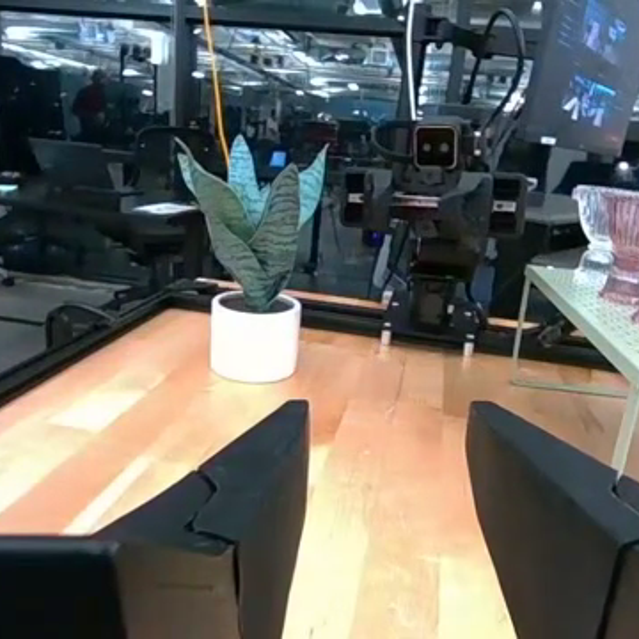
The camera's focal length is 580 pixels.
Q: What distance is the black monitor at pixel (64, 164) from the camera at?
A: The scene depth at the black monitor at pixel (64, 164) is 224.0 cm.
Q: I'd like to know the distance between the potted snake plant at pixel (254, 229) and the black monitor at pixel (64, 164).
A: The segment joining the potted snake plant at pixel (254, 229) and the black monitor at pixel (64, 164) has a length of 202.6 cm.
